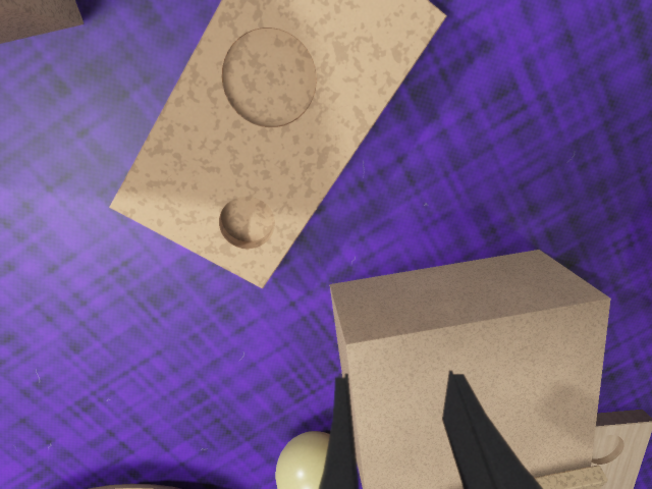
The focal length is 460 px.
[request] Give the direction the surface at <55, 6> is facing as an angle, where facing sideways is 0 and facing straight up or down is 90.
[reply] about 0°
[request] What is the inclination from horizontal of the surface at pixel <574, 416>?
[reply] about 0°
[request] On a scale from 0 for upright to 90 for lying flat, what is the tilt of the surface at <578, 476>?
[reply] about 23°
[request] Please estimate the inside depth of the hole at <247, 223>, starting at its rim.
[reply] about 0.8 cm
